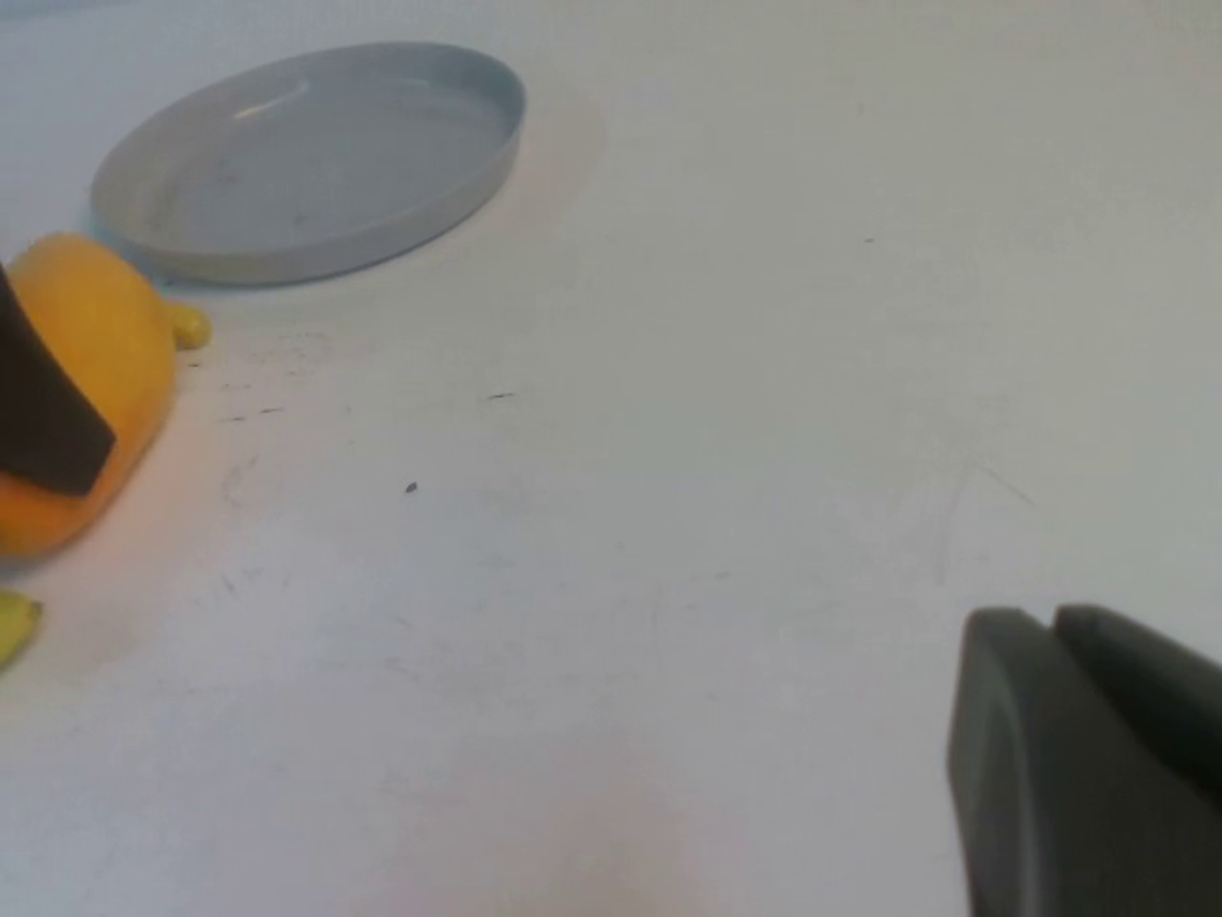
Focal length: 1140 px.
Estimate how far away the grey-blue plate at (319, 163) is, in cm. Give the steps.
Actual span ≈ 17.7 cm
Edge pixels: (100, 219), (524, 113)
Span in pixels = √((524 - 100)² + (219 - 113)²) = 437 px
Depth = focal length × actual span / span in pixels = 1140 × 17.7 / 437 = 46.2 cm
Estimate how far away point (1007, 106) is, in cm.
47.6
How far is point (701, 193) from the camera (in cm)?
44.9
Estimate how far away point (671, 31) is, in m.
0.57
